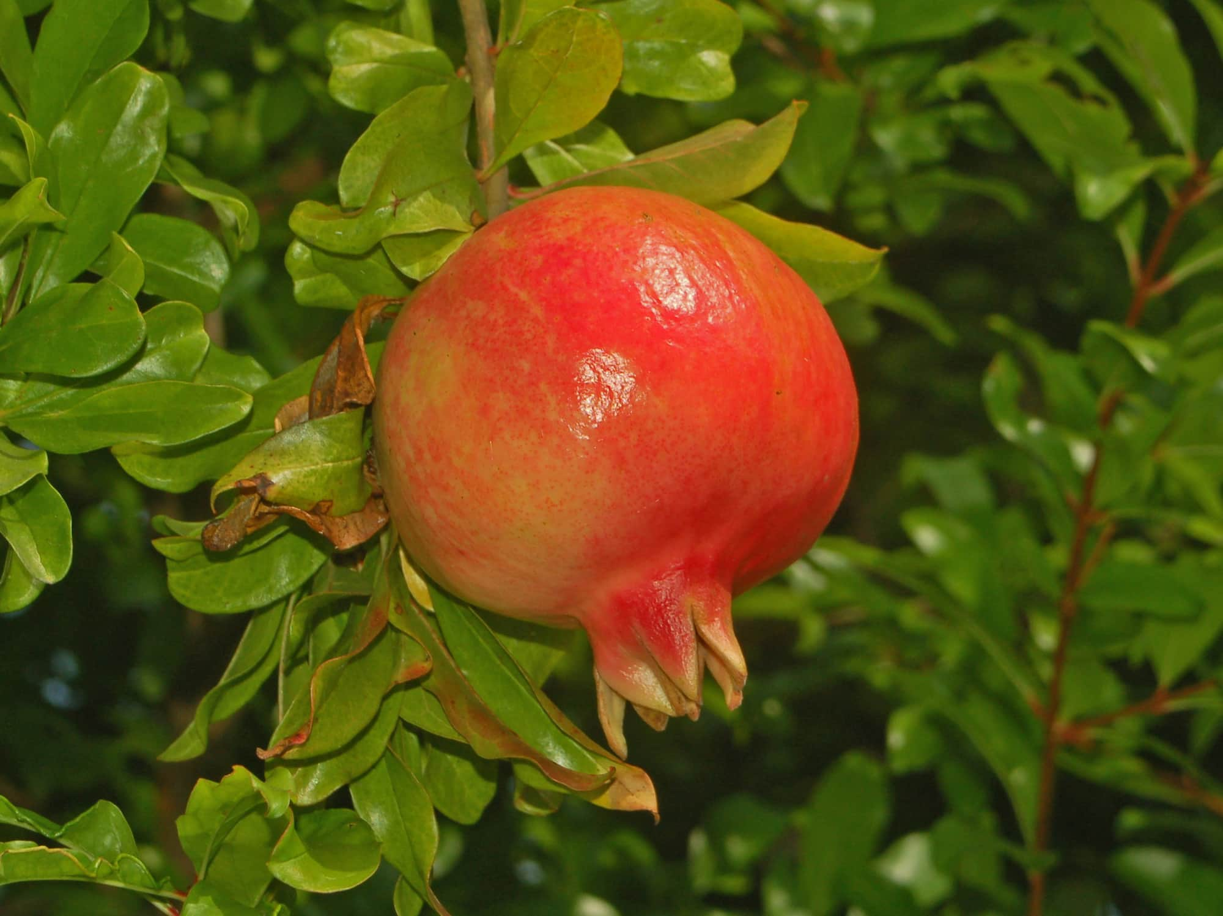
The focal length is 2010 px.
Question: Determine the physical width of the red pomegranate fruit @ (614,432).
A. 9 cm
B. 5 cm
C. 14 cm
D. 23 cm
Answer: A.

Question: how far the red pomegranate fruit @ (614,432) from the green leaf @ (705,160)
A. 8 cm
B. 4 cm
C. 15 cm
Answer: A.

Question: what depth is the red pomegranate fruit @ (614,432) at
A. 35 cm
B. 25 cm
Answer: A.

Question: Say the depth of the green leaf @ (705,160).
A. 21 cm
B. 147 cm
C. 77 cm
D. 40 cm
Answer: D.

